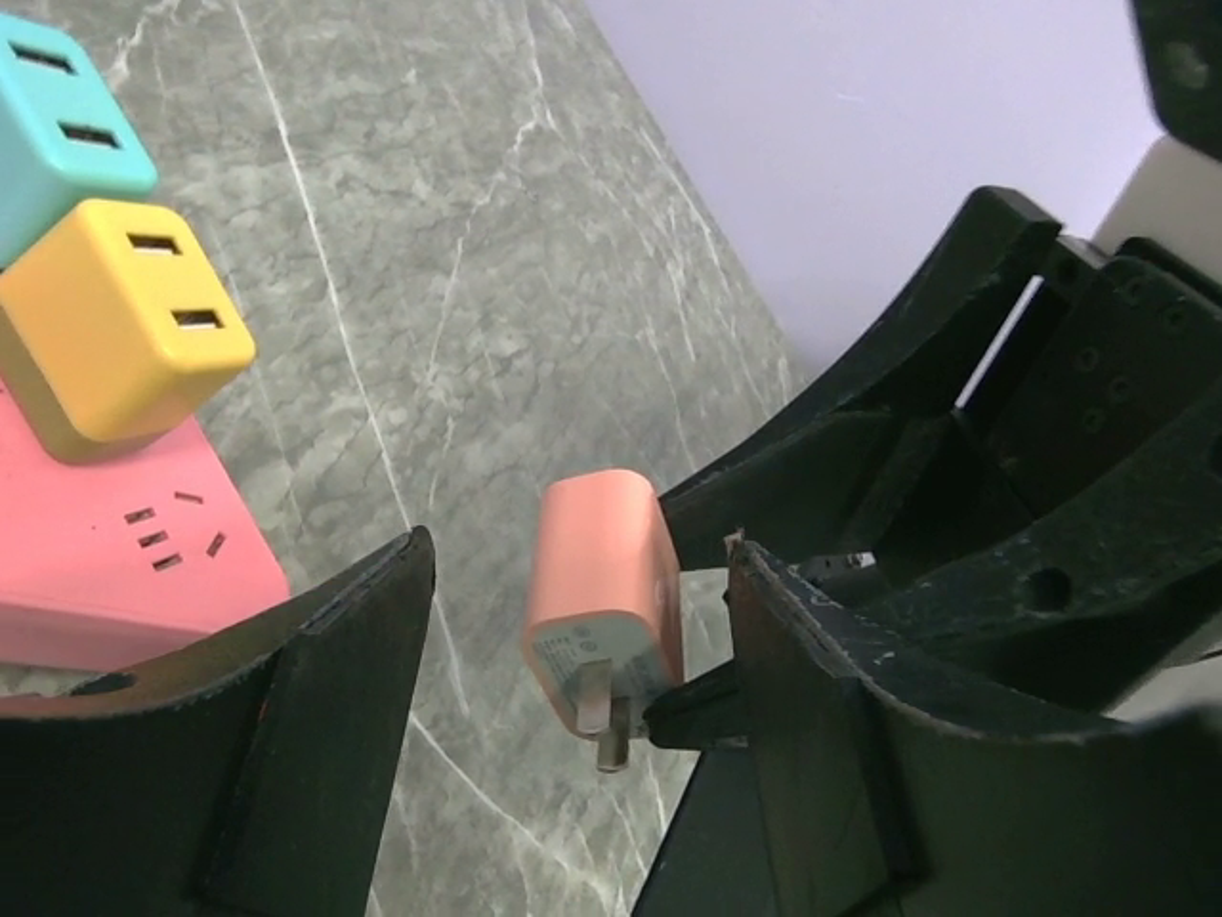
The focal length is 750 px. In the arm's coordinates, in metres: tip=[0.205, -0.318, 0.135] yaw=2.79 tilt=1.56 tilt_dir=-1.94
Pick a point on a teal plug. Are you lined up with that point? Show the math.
Teal plug: at (69, 144)
Going straight down, the gripper lands at: (567, 557)
Offset right in the picture ≈ -0.107 m
Offset up in the picture ≈ 0.061 m
Picture right, in the arm's axes = (cos(yaw), sin(yaw)) = (cos(2.79), sin(2.79)) = (-0.939, 0.344)
Picture up, in the arm's axes = (-sin(yaw), cos(yaw)) = (-0.344, -0.939)
Move = offset right * picture right + offset up * picture up = -0.107 * (-0.939, 0.344) + 0.061 * (-0.344, -0.939) = (0.079, -0.094) m
New position = tip + move = (0.205, -0.318) + (0.079, -0.094) = (0.284, -0.412) m
Length of the move = sqrt(0.079^2 + (-0.094)^2) = 0.123 m
Lined up (within 0.02 m)? 0.123 >= 0.02, so no
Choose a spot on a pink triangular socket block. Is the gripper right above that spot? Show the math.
Pink triangular socket block: at (138, 553)
Going straight down, the gripper lands at: (567, 557)
Offset right in the picture ≈ -0.056 m
Offset up in the picture ≈ 0.008 m
Picture right, in the arm's axes = (cos(yaw), sin(yaw)) = (cos(2.79), sin(2.79)) = (-0.939, 0.344)
Picture up, in the arm's axes = (-sin(yaw), cos(yaw)) = (-0.344, -0.939)
Move = offset right * picture right + offset up * picture up = -0.056 * (-0.939, 0.344) + 0.008 * (-0.344, -0.939) = (0.050, -0.027) m
New position = tip + move = (0.205, -0.318) + (0.050, -0.027) = (0.255, -0.345) m
Length of the move = sqrt(0.050^2 + (-0.027)^2) = 0.057 m
Lined up (within 0.02 m)? 0.057 >= 0.02, so no
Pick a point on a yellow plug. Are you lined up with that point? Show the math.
Yellow plug: at (125, 333)
Going straight down, the gripper lands at: (567, 557)
Offset right in the picture ≈ -0.083 m
Offset up in the picture ≈ 0.030 m
Picture right, in the arm's axes = (cos(yaw), sin(yaw)) = (cos(2.79), sin(2.79)) = (-0.939, 0.344)
Picture up, in the arm's axes = (-sin(yaw), cos(yaw)) = (-0.344, -0.939)
Move = offset right * picture right + offset up * picture up = -0.083 * (-0.939, 0.344) + 0.030 * (-0.344, -0.939) = (0.068, -0.057) m
New position = tip + move = (0.205, -0.318) + (0.068, -0.057) = (0.273, -0.375) m
Length of the move = sqrt(0.068^2 + (-0.057)^2) = 0.089 m
Lined up (within 0.02 m)? 0.089 >= 0.02, so no
